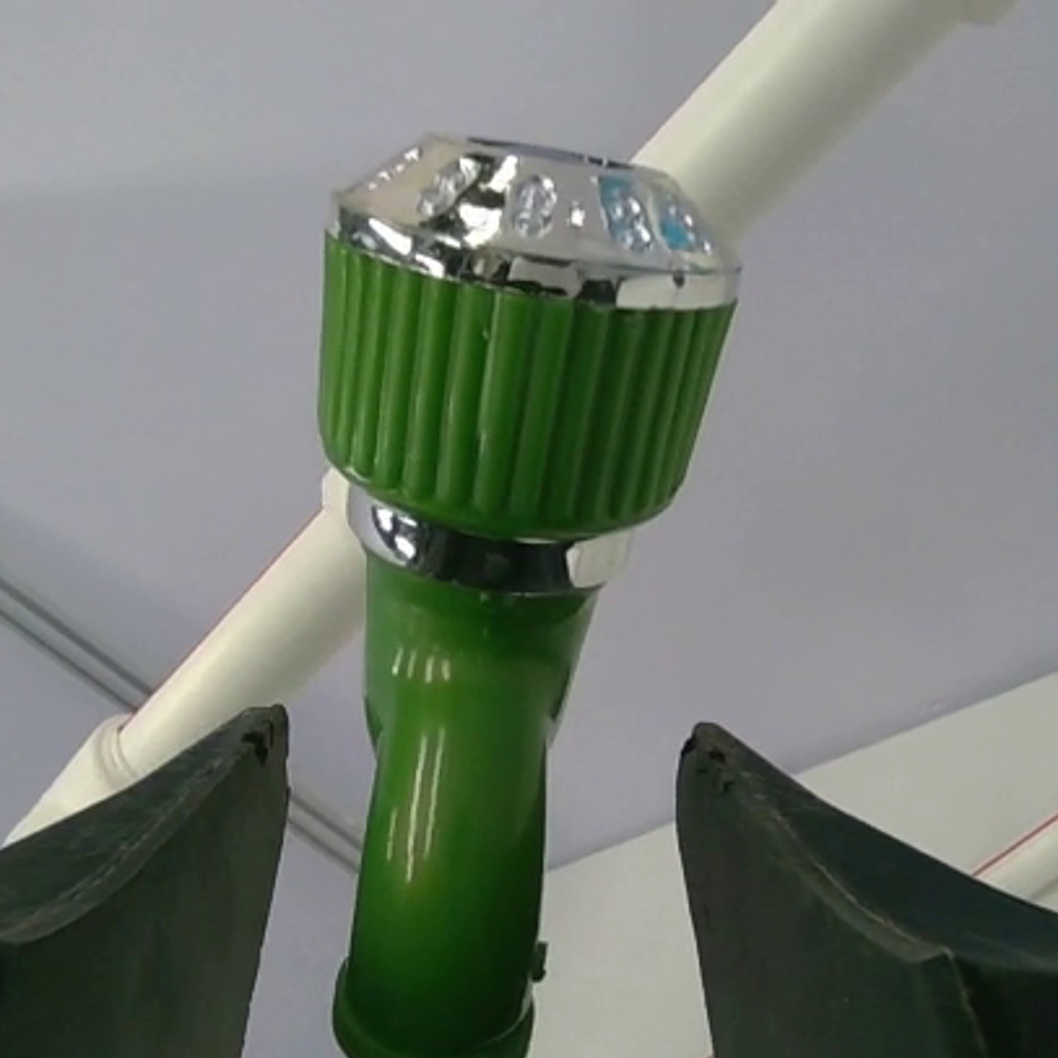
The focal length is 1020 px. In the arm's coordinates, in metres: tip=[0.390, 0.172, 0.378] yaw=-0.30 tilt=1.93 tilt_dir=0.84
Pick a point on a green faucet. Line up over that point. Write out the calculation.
Green faucet: at (529, 300)
Where the gripper would land: right of the picture
Offset right in the picture ~ 0.051 m (measured parallel to the ground, though from here the point appears left of the landing spot)
Offset up in the picture ~ -0.042 m
Picture right, in the arm's axes = (cos(yaw), sin(yaw)) = (cos(-0.30), sin(-0.30)) = (0.955, -0.296)
Picture up, in the arm's axes = (-sin(yaw), cos(yaw)) = (0.296, 0.955)
Move = offset right * picture right + offset up * picture up = 0.051 * (0.955, -0.296) + (-0.042) * (0.296, 0.955) = (0.036, -0.055) m
Goal = tip + move = (0.390, 0.172) + (0.036, -0.055) = (0.426, 0.117) m
Length of the move = sqrt(0.036**2 + (-0.055)**2) = 0.066 m
Already lined up (within 0.02 m)? 0.066 >= 0.02, so no
